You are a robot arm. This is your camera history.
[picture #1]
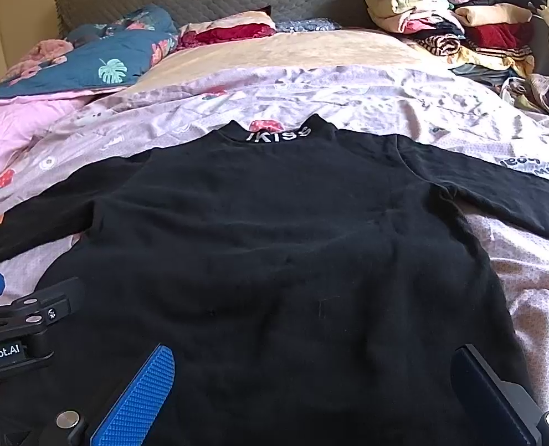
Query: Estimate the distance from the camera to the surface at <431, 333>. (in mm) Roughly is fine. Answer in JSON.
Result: {"value_mm": 211}
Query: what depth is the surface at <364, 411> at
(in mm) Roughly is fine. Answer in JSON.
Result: {"value_mm": 181}
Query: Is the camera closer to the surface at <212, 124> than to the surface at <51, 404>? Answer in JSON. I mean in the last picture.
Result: {"value": false}
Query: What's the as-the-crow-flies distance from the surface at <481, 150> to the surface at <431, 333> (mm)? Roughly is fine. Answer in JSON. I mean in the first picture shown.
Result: {"value_mm": 344}
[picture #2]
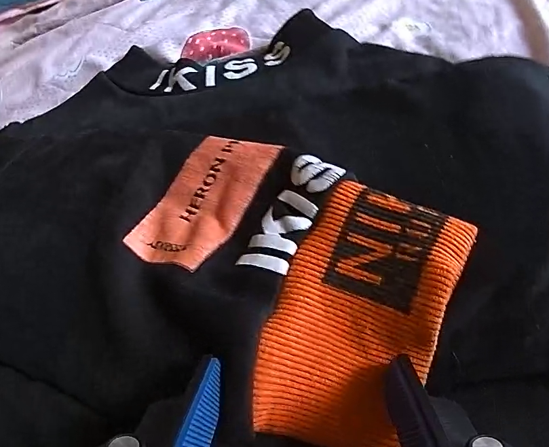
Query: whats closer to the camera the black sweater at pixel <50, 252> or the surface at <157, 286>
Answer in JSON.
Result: {"value": "surface at <157, 286>"}
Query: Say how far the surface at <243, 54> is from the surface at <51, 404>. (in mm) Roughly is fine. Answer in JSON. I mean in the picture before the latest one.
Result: {"value_mm": 1304}
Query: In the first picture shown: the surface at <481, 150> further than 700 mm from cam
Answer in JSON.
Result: {"value": false}
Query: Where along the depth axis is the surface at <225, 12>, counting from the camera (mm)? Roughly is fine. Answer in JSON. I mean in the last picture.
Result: {"value_mm": 340}
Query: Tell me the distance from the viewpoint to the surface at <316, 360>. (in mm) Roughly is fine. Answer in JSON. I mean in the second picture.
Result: {"value_mm": 115}
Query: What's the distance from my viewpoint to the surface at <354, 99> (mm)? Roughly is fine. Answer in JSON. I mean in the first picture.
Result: {"value_mm": 627}
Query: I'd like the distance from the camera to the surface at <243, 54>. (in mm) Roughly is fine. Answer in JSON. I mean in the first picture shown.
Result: {"value_mm": 1224}
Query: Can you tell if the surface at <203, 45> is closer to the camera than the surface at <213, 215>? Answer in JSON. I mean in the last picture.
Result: {"value": false}
